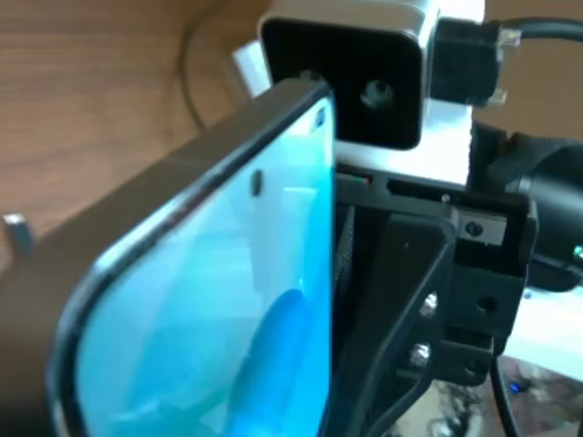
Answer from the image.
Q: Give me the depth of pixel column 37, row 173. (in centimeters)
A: 43.7 cm.
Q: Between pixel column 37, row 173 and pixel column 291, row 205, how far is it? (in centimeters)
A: 40.1 cm.
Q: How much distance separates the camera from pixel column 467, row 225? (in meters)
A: 0.170 m.
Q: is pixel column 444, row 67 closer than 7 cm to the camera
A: No.
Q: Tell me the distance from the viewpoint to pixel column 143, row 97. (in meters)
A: 0.530 m.
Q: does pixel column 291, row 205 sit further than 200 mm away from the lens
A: No.
